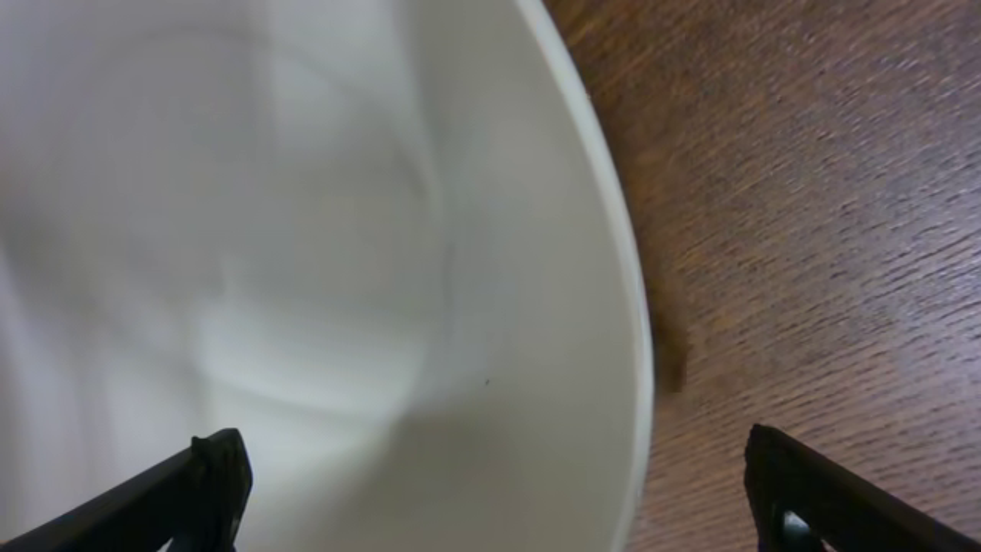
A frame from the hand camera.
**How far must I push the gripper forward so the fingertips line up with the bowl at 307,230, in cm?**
Around 4.6cm to go.

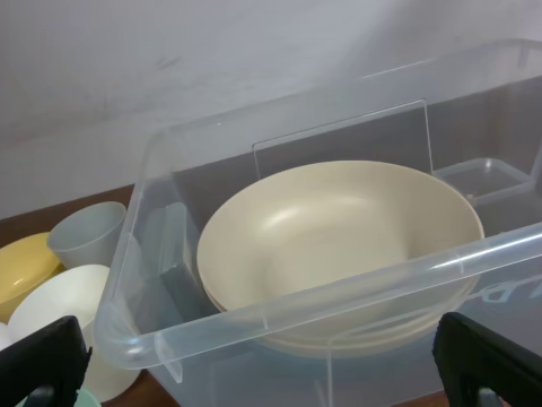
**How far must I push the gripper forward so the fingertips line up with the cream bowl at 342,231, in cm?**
Around 22.2cm to go.

